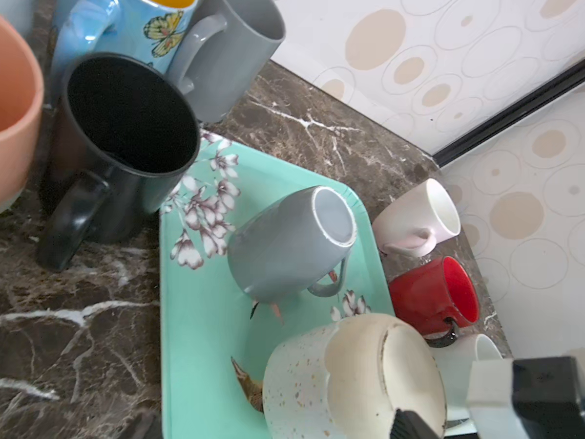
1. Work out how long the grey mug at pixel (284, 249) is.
Approximately 4.7 inches.
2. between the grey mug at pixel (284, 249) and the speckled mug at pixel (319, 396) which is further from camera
The grey mug is the more distant one.
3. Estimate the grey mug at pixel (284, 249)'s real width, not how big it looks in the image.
It measures about 3.0 inches.
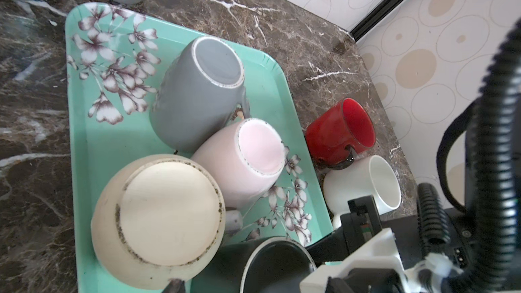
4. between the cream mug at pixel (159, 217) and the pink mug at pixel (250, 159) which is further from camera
The pink mug is the more distant one.
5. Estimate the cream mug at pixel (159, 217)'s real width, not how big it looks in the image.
It measures about 3.1 inches.
